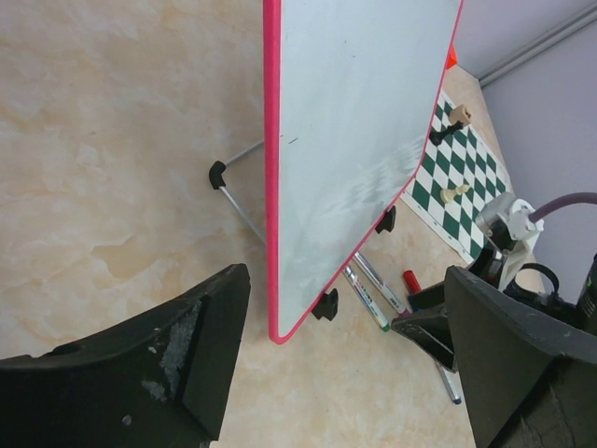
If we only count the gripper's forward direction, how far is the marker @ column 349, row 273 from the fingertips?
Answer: 0.154 m forward.
